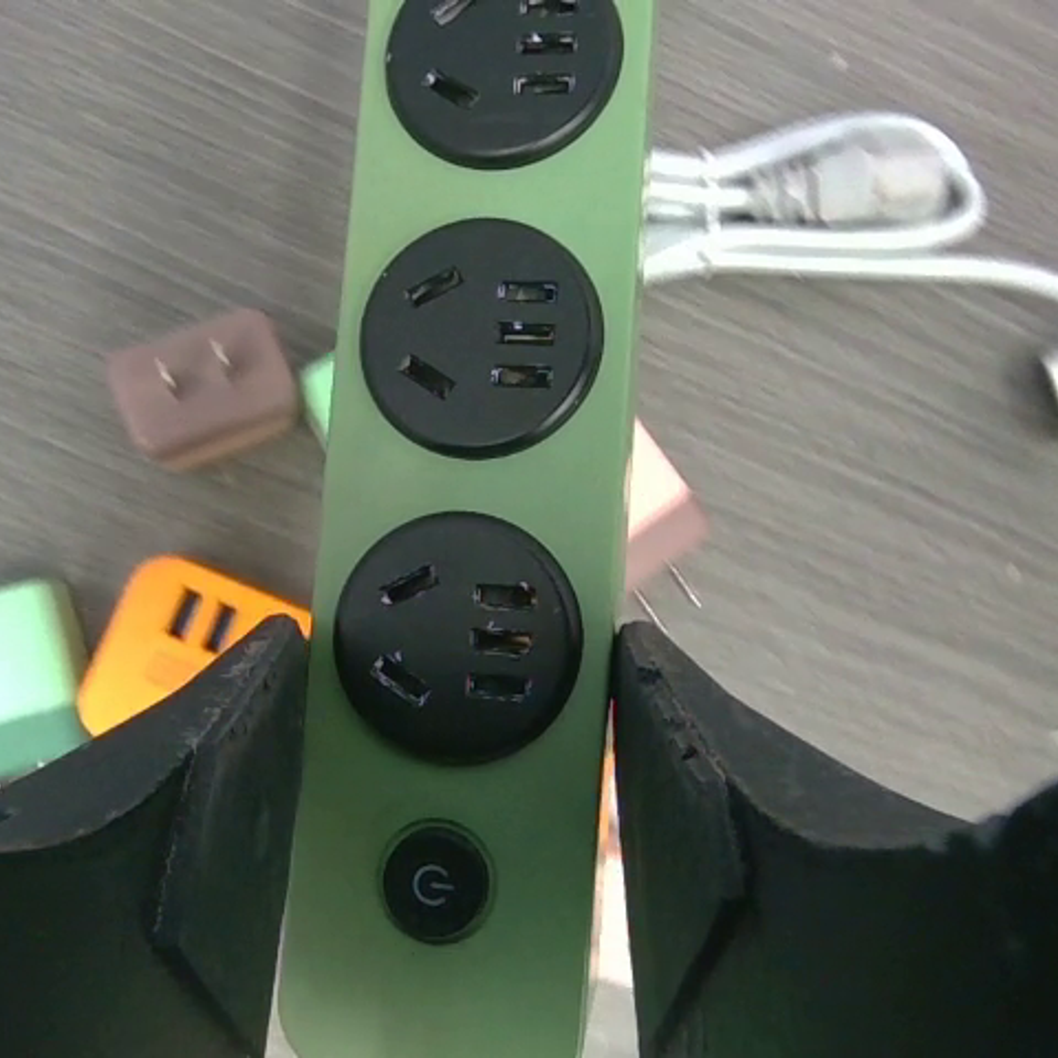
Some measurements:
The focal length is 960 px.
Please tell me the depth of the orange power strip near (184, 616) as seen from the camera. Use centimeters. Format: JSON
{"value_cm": 24}

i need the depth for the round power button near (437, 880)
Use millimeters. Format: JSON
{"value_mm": 135}

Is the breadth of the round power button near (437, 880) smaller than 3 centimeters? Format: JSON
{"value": true}

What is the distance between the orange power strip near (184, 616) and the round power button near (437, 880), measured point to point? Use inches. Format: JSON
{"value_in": 5}

